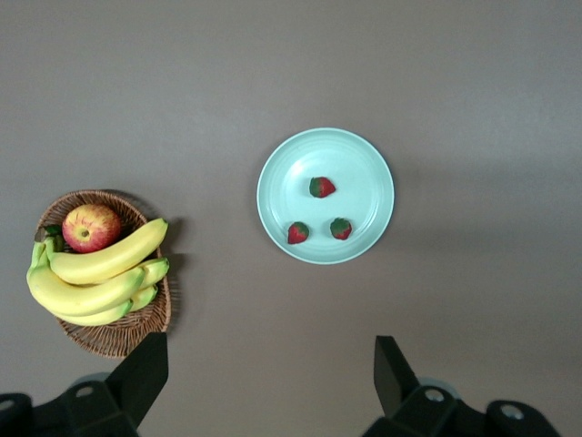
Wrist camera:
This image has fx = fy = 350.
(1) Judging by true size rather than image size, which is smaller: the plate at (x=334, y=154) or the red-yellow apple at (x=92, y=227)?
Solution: The red-yellow apple
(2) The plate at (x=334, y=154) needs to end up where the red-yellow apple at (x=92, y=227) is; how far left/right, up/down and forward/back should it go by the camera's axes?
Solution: 13.6 inches left / 4.2 inches down / 0.8 inches back
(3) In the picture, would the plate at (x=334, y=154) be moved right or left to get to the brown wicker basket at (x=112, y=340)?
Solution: Left
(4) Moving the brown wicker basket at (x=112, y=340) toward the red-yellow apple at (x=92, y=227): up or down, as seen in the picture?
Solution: Up
